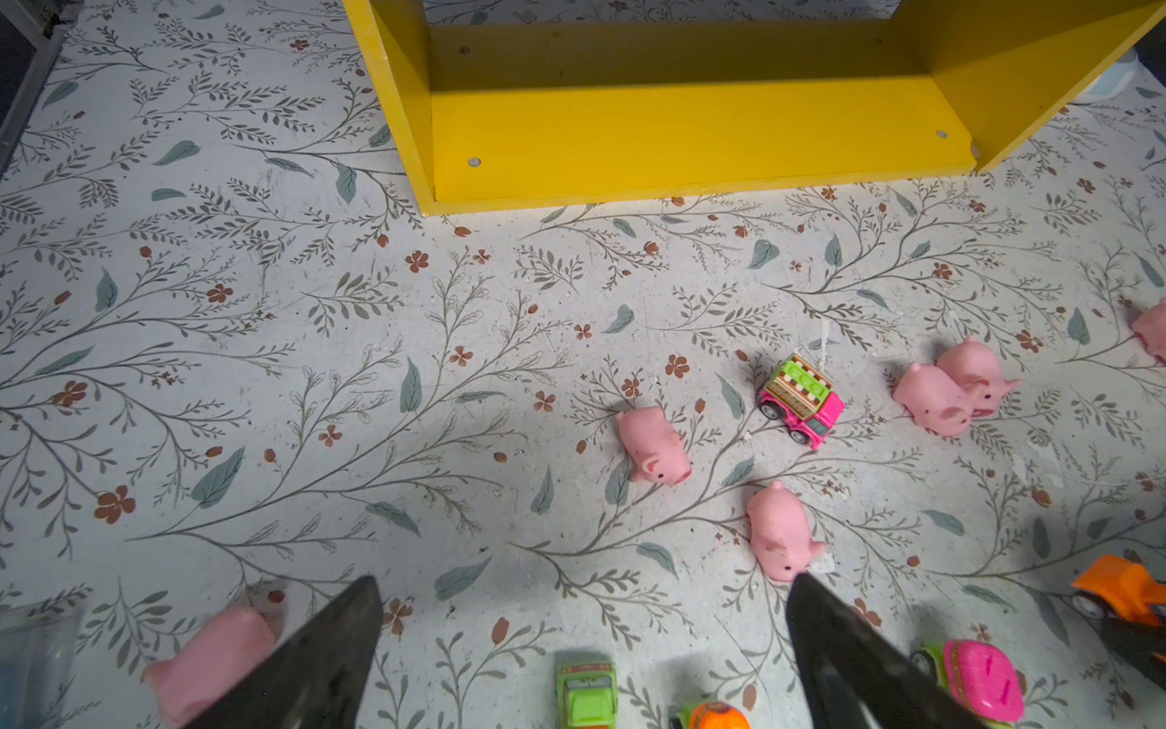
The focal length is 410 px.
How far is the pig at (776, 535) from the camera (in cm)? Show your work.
Actual size ≈ 3.4 cm
Opposite edges: (751, 550), (807, 517)
Size in pixels = √((807 − 751)² + (550 − 517)²) = 65 px
Depth = focal length × actual size / size in pixels = 410 × 3.4 / 65 = 21.4 cm
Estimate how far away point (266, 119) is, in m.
0.333
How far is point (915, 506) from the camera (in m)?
0.256
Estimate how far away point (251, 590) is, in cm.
21.1
